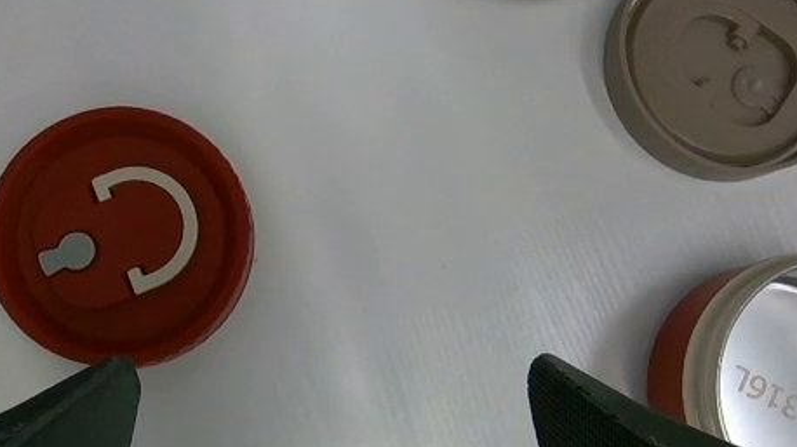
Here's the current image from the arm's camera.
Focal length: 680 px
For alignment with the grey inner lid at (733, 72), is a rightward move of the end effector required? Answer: yes
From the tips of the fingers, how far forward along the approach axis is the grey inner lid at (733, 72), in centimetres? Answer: 20.9 cm
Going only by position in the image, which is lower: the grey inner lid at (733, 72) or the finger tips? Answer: the finger tips
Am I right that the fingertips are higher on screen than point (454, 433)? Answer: yes
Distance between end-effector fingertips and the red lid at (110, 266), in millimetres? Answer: 170 mm
